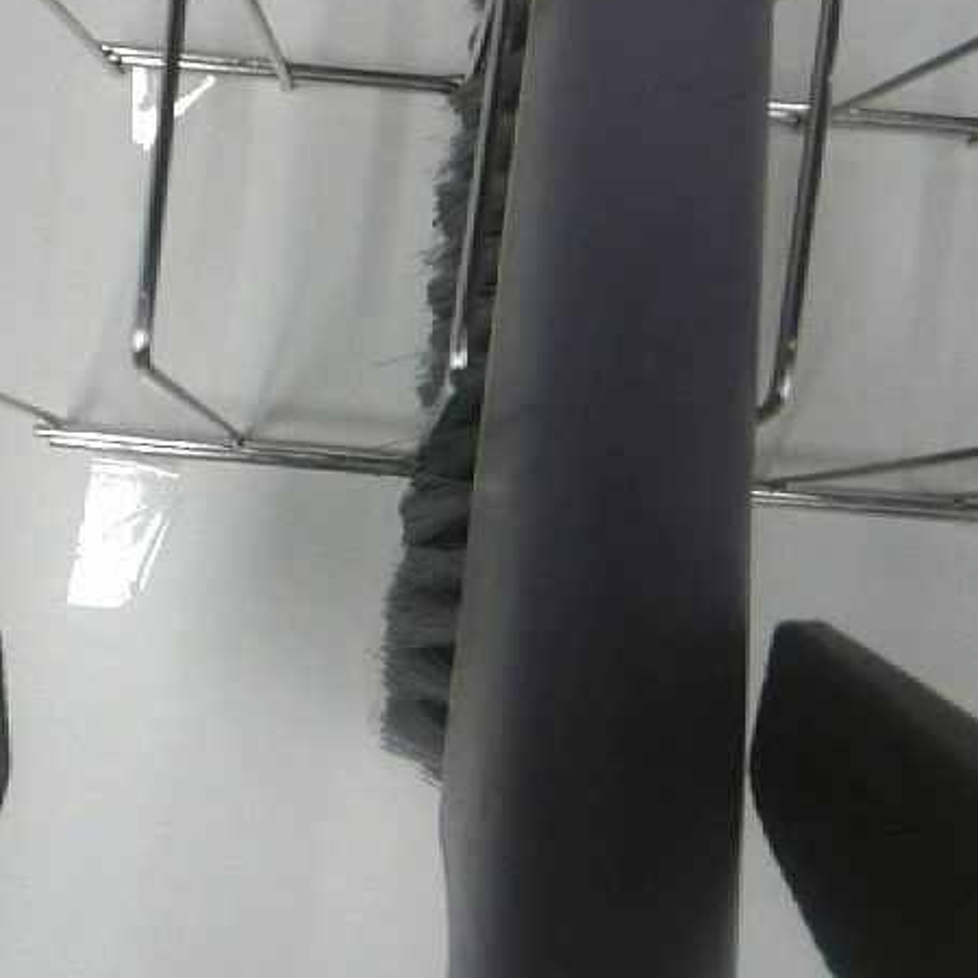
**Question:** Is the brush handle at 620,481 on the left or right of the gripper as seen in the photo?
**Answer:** right

